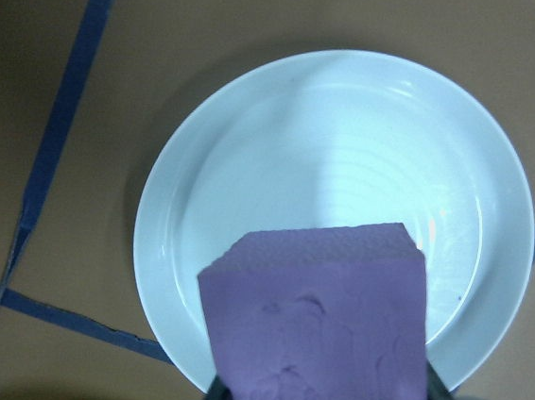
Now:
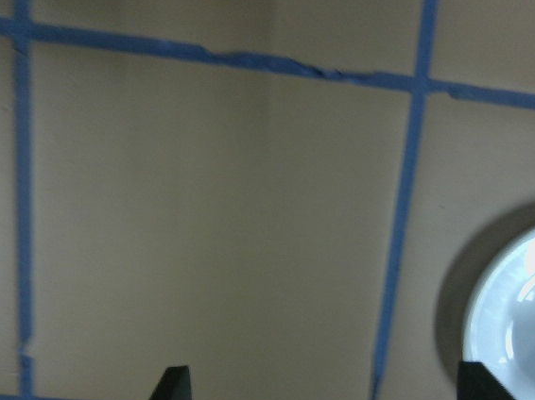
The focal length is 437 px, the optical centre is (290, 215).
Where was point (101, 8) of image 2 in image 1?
out of view
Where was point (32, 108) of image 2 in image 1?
out of view
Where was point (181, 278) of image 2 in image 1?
out of view
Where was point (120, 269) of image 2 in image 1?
out of view
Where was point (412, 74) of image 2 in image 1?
out of view
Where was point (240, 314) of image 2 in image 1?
out of view
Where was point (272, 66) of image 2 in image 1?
out of view
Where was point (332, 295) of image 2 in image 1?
out of view
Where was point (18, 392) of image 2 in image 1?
out of view
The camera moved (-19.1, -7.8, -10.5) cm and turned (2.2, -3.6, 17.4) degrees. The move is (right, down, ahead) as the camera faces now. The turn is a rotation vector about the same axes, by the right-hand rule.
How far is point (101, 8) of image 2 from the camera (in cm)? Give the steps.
Same point in image 1: out of view, so can't triangulate
Depth by eye ≈ 27.0 cm
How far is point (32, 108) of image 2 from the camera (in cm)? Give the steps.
Same point in image 1: out of view, so can't triangulate
Depth by eye ≈ 27.6 cm
